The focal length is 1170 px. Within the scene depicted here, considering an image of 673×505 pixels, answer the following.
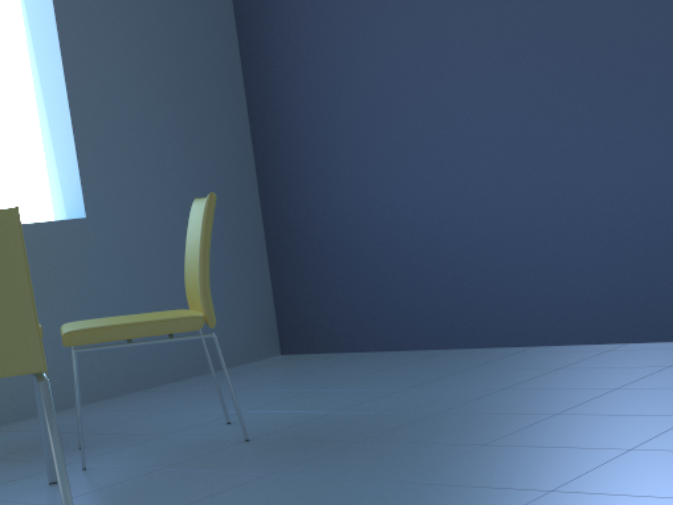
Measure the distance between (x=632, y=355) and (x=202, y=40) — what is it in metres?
2.36

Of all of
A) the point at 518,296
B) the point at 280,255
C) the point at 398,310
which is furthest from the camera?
the point at 280,255

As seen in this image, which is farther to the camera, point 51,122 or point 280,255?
point 280,255

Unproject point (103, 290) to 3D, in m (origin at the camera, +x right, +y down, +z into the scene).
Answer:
(-0.91, 0.15, 4.65)

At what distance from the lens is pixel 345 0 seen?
492 centimetres

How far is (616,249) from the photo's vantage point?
167 inches

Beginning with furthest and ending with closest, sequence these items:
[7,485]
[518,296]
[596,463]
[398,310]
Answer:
[398,310], [518,296], [7,485], [596,463]

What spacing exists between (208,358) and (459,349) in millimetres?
1443

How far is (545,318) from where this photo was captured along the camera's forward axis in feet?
14.6

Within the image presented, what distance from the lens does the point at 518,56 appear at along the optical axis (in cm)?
442

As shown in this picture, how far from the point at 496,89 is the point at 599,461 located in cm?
229

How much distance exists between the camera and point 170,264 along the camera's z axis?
492 centimetres

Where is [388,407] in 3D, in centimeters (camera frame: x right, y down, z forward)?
(16, 47, 354)

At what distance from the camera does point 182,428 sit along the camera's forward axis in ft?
12.0

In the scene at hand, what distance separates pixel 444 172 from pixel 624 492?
2.61 m

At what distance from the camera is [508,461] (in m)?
2.59

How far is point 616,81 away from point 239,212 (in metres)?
1.83

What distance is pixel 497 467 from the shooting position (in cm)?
255

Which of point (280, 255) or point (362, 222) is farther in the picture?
point (280, 255)

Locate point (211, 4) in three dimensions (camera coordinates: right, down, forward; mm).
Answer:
(-543, -1073, 5231)

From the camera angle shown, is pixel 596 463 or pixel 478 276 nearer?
pixel 596 463

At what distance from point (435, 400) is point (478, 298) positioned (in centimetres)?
116

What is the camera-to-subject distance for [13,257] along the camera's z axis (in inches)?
102
